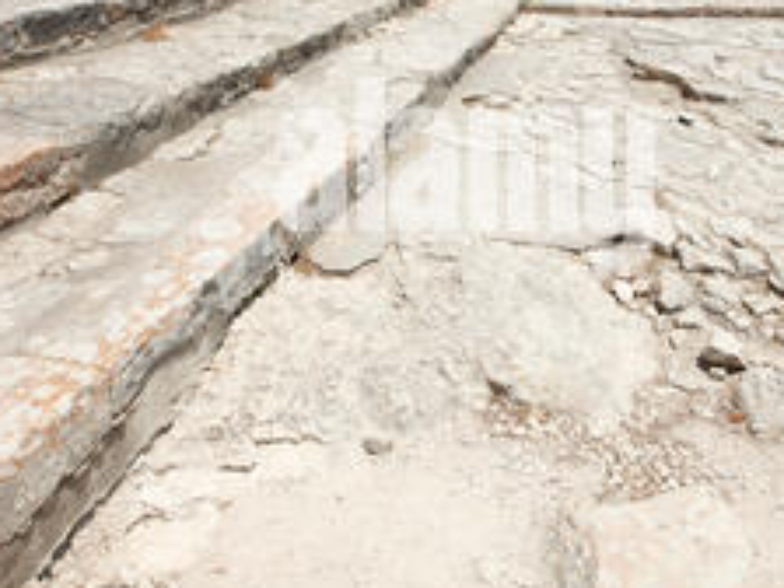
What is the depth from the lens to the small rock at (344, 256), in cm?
182.6
